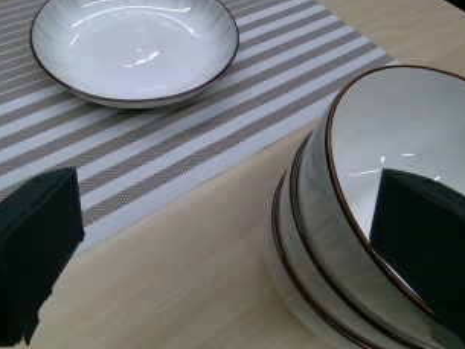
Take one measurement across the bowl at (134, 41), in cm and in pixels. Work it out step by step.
Real span: about 17.4 cm
Edges: (31, 45), (237, 45)
Span in the image = 237 - 31 = 206 px
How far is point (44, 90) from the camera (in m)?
0.286
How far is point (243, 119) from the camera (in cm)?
28.8
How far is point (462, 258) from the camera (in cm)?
6.4
